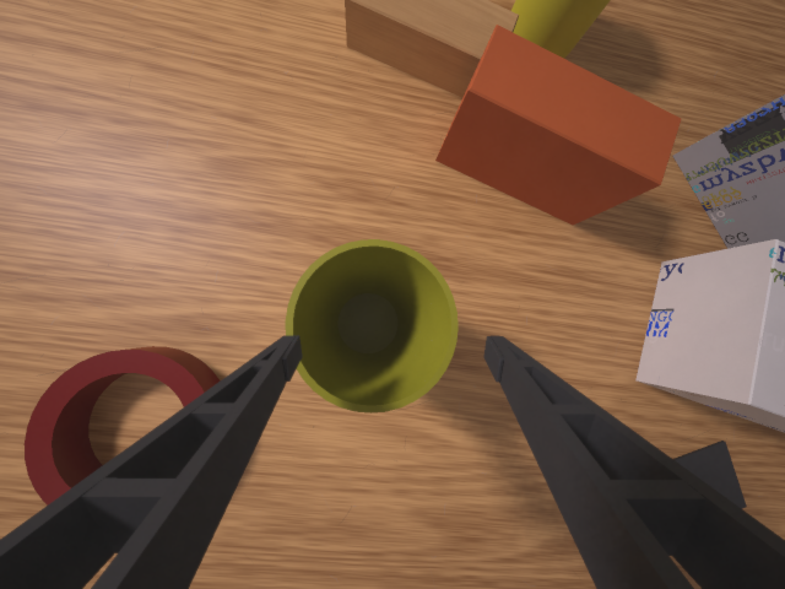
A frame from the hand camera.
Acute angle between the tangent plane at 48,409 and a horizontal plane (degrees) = 0
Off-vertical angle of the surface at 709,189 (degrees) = 0
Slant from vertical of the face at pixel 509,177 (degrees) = 0
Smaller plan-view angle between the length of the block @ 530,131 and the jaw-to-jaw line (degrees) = 23
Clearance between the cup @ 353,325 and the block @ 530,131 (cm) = 11.0
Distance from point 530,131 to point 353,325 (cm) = 17.2
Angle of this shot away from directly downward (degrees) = 8
